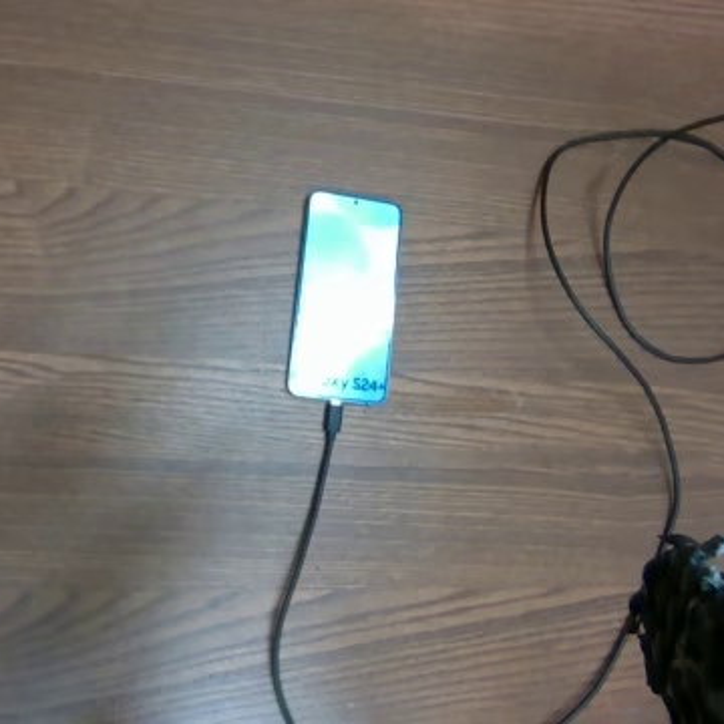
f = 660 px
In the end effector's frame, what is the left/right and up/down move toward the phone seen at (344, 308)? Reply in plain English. The gripper should go 4.0 centimetres right and 10.7 centimetres down.
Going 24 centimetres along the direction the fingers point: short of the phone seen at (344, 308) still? yes
